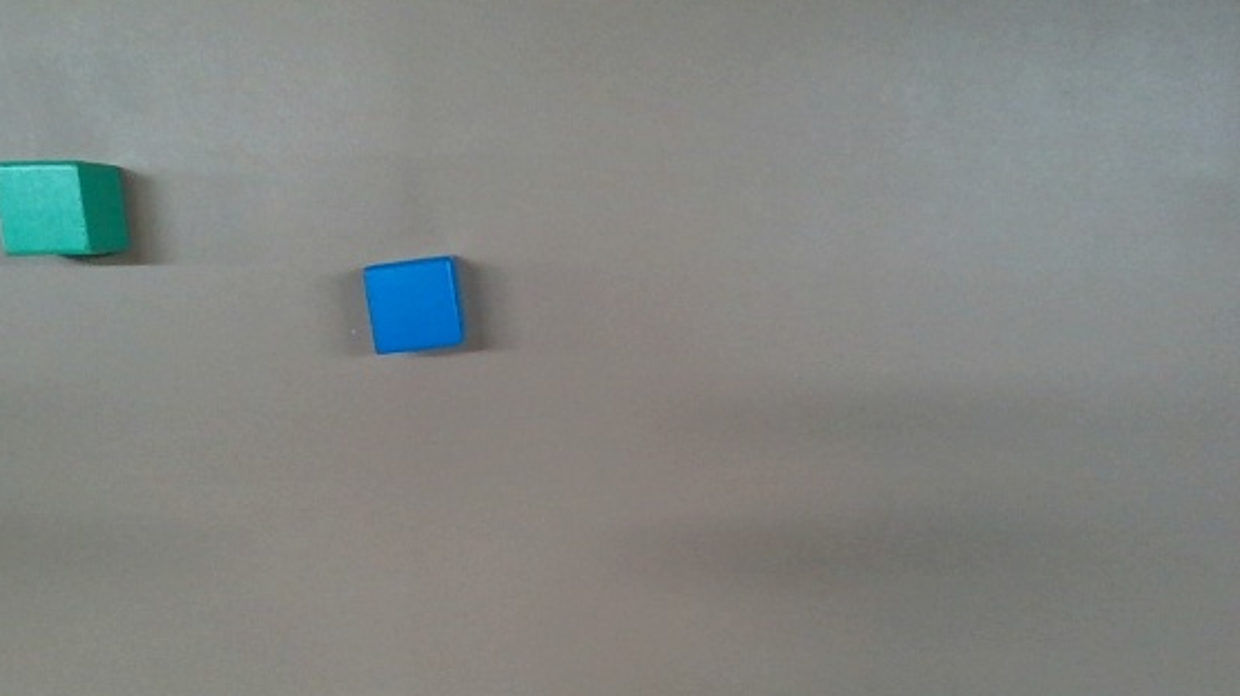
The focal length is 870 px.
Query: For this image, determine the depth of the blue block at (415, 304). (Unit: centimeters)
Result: 48.6
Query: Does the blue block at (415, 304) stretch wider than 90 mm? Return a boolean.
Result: false
